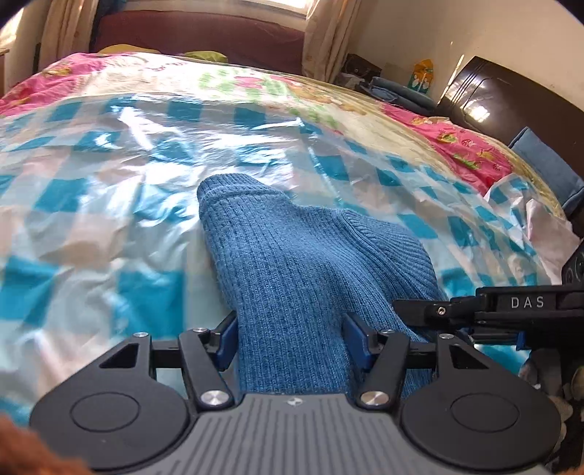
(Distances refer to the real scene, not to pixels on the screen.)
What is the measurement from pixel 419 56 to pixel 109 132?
6.928ft

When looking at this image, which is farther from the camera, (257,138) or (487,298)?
(257,138)

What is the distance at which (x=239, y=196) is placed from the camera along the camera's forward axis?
0.21 m

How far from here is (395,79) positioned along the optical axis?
1722mm

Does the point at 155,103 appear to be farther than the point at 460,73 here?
No

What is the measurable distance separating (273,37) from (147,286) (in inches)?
81.73

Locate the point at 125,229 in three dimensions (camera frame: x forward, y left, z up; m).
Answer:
(0.201, 0.146, 0.021)

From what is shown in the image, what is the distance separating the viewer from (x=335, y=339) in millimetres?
140

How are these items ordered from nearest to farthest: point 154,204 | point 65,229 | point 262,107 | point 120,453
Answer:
point 120,453 < point 65,229 < point 154,204 < point 262,107

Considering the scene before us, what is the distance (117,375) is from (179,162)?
28.9 centimetres

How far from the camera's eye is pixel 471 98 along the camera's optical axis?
109.9cm

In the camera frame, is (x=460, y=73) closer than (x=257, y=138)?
No

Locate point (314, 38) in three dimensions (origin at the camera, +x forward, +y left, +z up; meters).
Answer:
(1.515, -0.147, 1.558)

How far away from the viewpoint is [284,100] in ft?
1.97

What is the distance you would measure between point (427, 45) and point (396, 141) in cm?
155.1

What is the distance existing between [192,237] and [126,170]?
0.13 meters

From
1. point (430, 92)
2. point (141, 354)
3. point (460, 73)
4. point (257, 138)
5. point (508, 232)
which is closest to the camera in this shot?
point (141, 354)

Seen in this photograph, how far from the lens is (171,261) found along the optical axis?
0.654 ft

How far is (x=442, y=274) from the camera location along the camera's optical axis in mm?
294

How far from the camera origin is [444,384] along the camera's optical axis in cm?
5.9

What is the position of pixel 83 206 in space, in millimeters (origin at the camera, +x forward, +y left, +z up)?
(195, 196, 44)

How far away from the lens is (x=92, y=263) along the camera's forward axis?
0.17 meters

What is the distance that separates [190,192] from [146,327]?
15.6 centimetres
